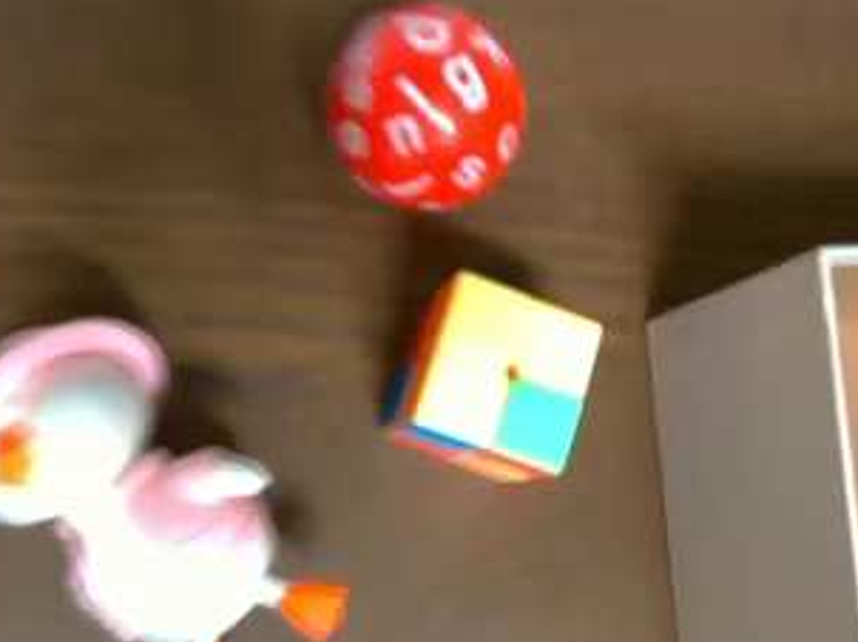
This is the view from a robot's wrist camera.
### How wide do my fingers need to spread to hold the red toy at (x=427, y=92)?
Around 6.0 cm, I'd say.

